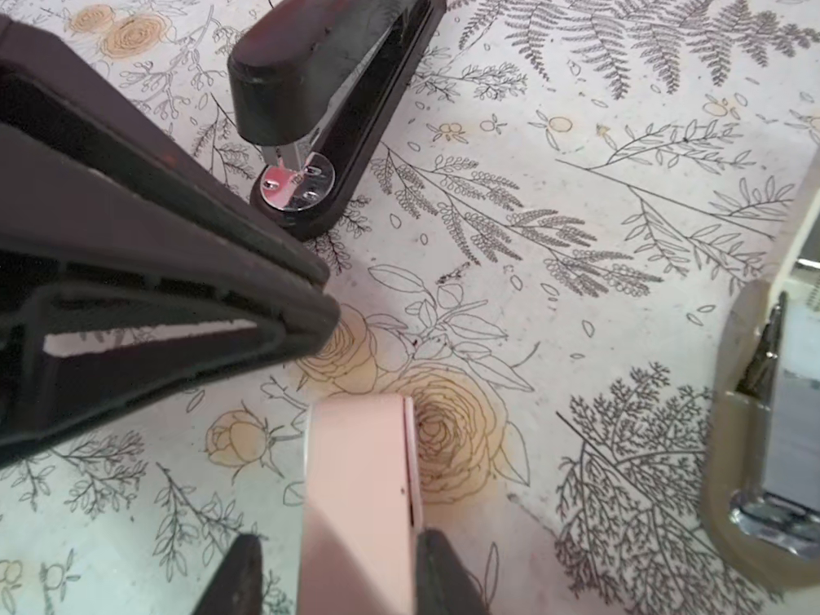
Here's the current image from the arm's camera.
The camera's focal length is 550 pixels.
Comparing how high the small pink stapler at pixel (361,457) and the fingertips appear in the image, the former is higher.
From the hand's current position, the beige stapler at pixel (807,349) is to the right.
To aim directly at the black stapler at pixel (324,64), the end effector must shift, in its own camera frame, up.
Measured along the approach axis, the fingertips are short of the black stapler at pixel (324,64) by 117 mm.
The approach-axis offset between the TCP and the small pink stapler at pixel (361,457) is 27 mm.
